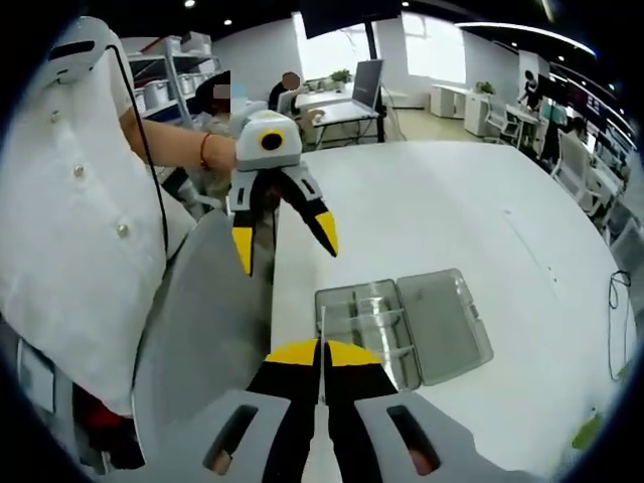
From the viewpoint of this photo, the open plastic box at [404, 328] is 0.258m away.
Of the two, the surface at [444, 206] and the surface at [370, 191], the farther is the surface at [370, 191].
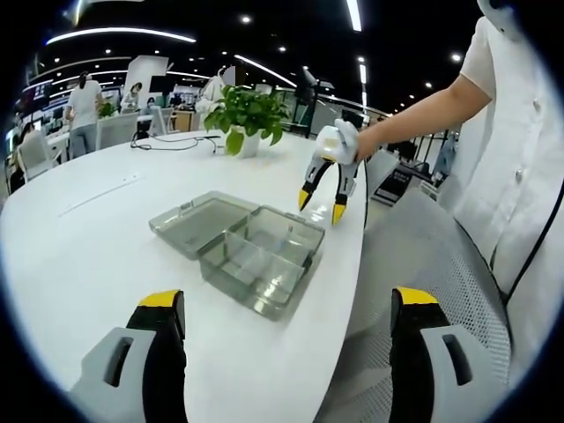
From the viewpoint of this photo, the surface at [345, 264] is 0.301m away.
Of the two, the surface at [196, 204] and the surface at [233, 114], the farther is the surface at [233, 114].
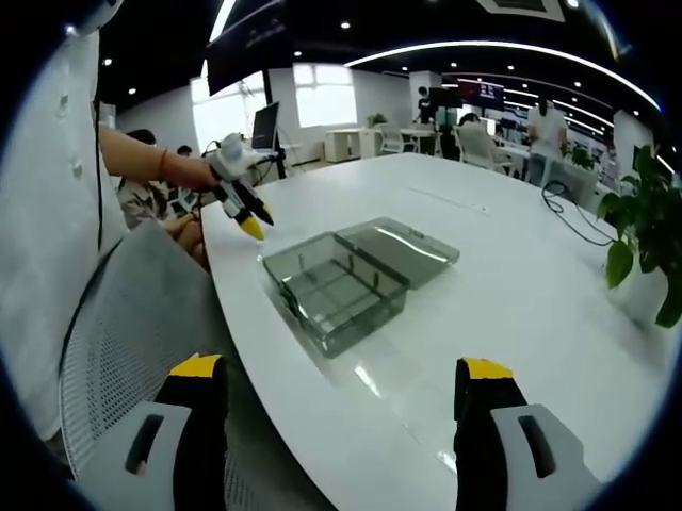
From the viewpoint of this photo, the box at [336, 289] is 0.306m away.
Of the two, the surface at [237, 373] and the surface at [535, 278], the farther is the surface at [535, 278].
